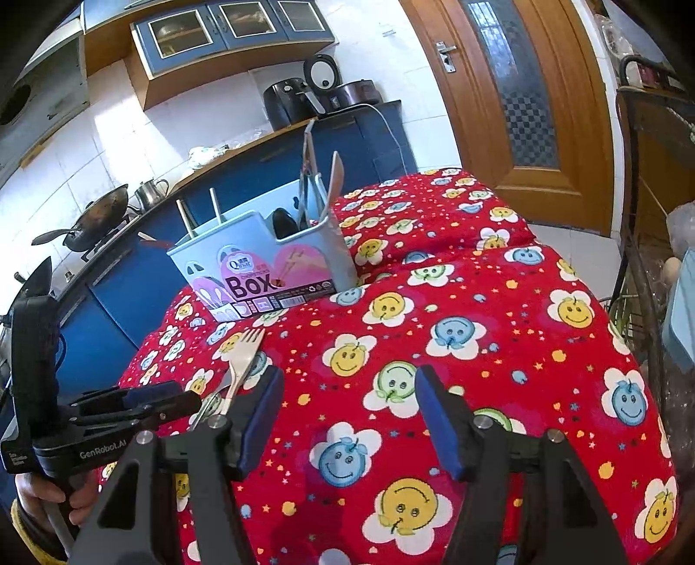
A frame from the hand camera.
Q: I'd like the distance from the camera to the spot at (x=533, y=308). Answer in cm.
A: About 15 centimeters.
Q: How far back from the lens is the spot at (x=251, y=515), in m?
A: About 0.11 meters.
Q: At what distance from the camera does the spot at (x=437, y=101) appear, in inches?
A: About 41 inches.
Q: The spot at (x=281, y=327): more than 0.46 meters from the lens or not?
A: No.
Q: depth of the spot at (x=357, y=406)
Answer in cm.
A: About 15 centimeters.
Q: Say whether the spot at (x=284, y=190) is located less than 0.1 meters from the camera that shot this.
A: No.
